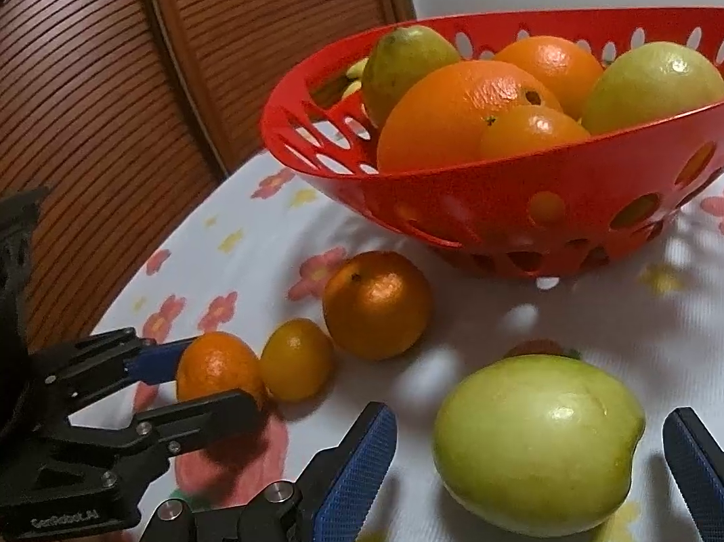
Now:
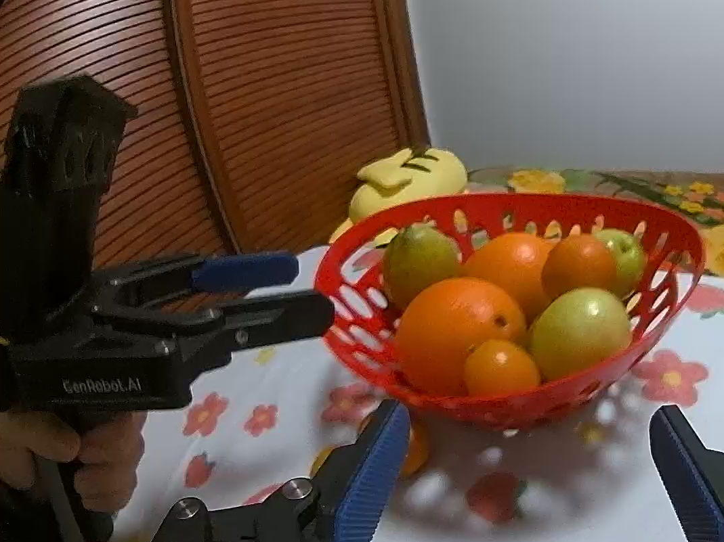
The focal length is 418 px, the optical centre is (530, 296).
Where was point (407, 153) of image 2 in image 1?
hidden
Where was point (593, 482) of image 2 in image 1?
[675, 350]
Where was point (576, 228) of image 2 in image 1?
[610, 45]
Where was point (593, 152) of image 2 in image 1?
hidden
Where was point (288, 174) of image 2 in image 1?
[272, 77]
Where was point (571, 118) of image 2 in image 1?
hidden
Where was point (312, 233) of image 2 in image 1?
hidden
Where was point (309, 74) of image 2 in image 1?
out of view
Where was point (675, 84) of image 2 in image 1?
out of view
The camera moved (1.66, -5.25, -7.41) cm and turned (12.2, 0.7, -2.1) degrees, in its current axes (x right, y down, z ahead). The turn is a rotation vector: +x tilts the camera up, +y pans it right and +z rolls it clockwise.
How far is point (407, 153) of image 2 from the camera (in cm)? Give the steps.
In image 1: hidden, so can't triangulate
Estimated depth ~ 112.9 cm
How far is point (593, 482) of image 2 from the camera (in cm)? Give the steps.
In image 1: (675, 350)
Lens distortion: too large to triangulate
Estimated depth ~ 21.8 cm
